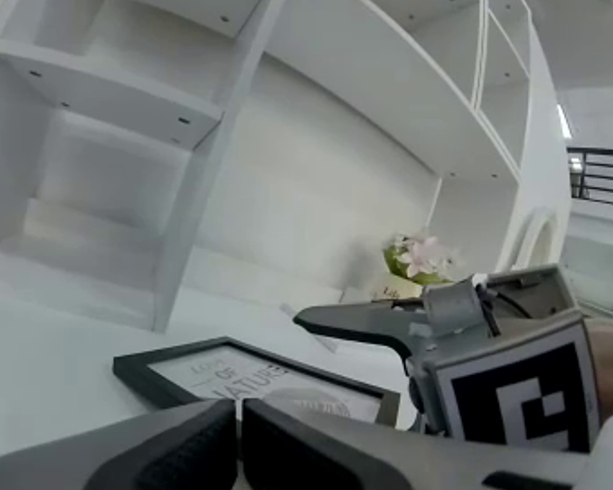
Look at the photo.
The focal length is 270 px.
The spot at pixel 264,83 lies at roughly 52.8 centimetres from the camera.
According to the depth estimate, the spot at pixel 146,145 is 42.8 centimetres from the camera.
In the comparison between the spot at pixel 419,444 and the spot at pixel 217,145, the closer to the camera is the spot at pixel 419,444.
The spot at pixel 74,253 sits 32.9 centimetres from the camera.
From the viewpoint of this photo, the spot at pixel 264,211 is 57.6 centimetres away.
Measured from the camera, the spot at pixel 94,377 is 15.0 centimetres away.
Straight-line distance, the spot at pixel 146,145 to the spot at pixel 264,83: 27.3 centimetres.
